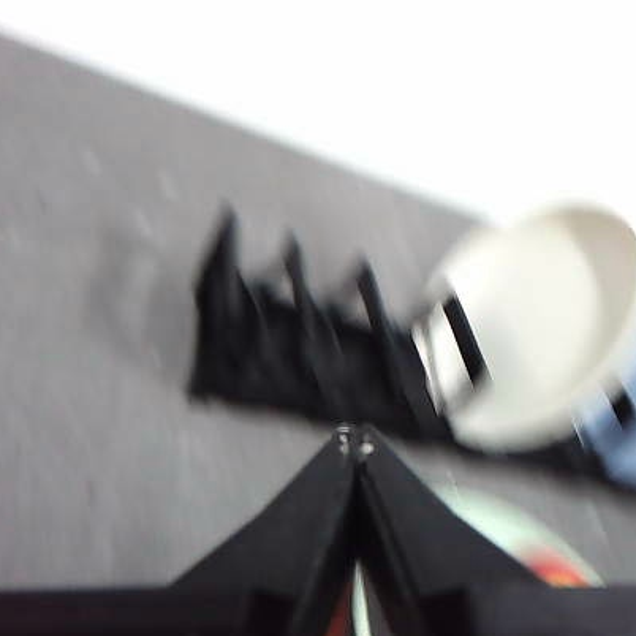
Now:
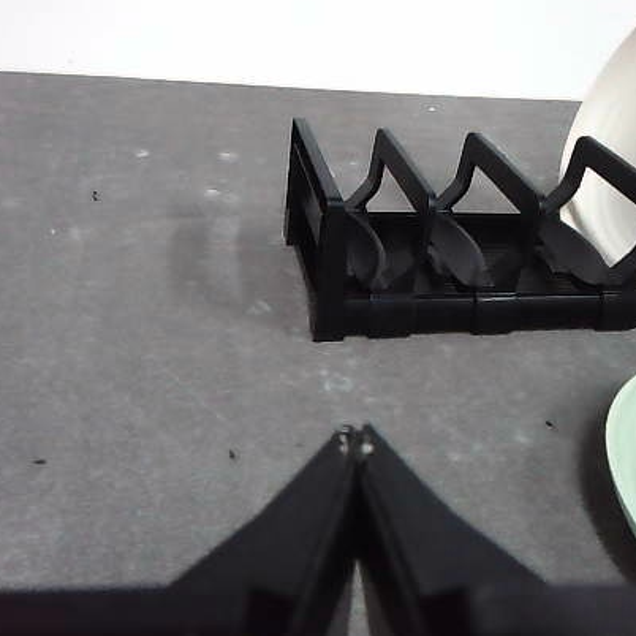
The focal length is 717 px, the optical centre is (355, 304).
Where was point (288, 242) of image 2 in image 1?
[193, 297]
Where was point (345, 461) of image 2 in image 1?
on the gripper
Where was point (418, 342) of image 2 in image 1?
[266, 424]
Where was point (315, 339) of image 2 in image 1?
[187, 398]
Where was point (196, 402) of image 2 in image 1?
[76, 433]
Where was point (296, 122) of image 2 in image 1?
[228, 213]
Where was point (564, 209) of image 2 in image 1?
[417, 334]
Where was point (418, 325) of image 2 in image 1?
[271, 407]
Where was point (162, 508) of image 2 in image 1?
[27, 520]
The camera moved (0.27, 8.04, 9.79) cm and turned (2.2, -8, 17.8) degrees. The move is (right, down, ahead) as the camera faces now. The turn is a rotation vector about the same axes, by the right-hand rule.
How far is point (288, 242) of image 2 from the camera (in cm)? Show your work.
Match in image 1: (193, 297)
Lens distortion: small
With the camera's turn undone = (193, 297) rotated by (-2.2, 8, -17.8) degrees = (304, 358)
Shift in y = 358 - 242 = 116 px
Pixels from centre = 358 - 304 = 54 px
Depth = (focal length · move down - pixels from centre · move ahead) / shift = (717 · 8.04 - 54 · 9.79) / 116 = (5764.68 - 528.66) / 116 = 5236.02 / 116 = 45.1 cm
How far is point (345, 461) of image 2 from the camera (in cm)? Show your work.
Match in image 1: it moves with the camera, so can't triangulate
Depth by eye ≈ 11.2 cm
